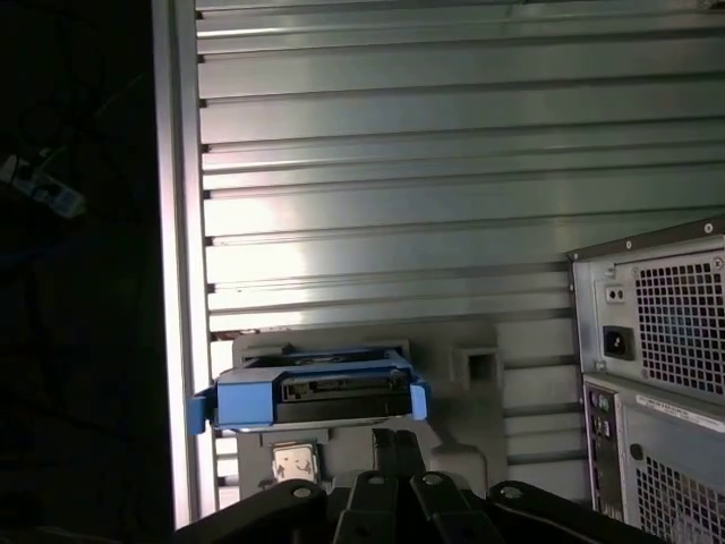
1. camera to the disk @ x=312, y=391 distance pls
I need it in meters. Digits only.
0.216
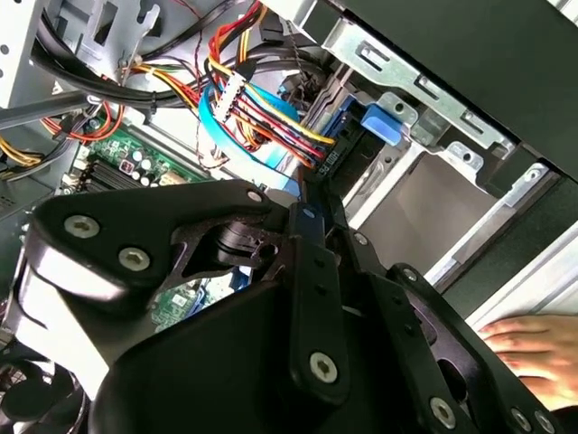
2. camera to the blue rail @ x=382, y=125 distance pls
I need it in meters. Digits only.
0.141
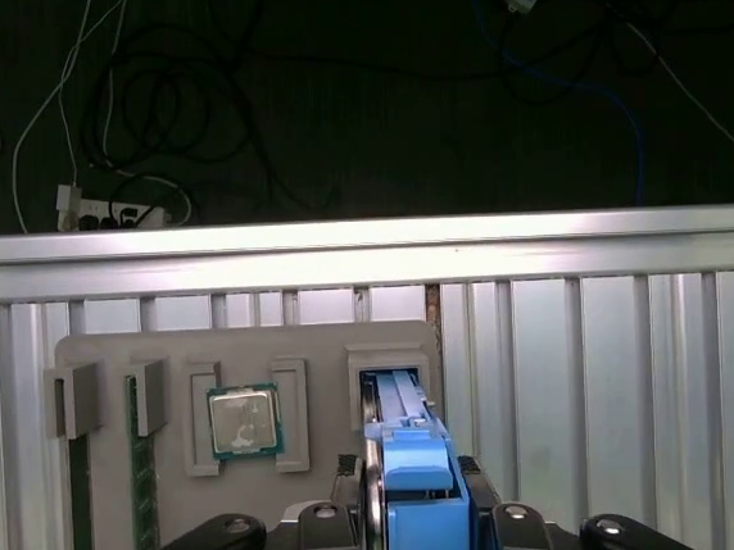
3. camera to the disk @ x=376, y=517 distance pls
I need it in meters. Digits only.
0.130
